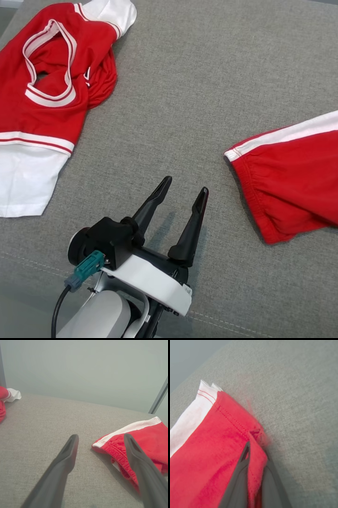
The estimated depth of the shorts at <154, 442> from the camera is 23.7 cm.
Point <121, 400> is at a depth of 76.9 cm.
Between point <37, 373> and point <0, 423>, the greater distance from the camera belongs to point <37, 373>.
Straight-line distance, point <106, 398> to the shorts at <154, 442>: 56.3 cm.
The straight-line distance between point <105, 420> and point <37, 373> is 53.0 cm.
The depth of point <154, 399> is 76.2 cm.
